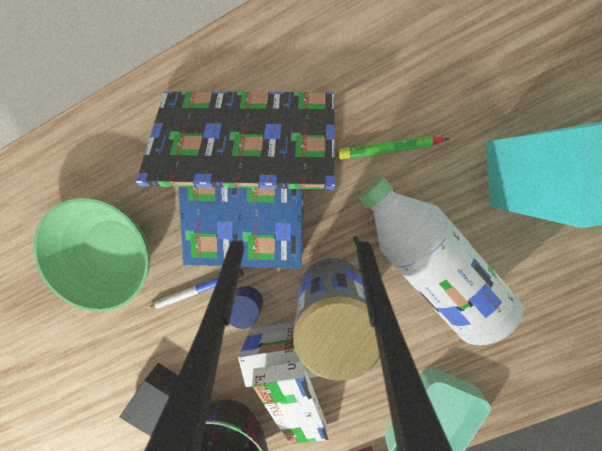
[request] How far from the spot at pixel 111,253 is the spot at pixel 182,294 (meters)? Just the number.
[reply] 0.093
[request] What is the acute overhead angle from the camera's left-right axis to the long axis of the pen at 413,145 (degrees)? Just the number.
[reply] 8
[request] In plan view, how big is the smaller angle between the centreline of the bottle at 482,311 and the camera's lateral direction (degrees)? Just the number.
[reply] 47
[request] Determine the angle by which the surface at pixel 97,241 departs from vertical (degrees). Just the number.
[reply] 90
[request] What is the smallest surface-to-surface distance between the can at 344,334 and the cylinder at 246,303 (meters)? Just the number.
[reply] 0.044
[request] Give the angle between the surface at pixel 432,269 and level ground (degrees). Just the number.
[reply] 18
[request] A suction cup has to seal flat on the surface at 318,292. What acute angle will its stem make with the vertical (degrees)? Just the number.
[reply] 90
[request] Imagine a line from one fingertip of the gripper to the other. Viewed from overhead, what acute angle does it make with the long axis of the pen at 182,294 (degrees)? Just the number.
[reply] 22
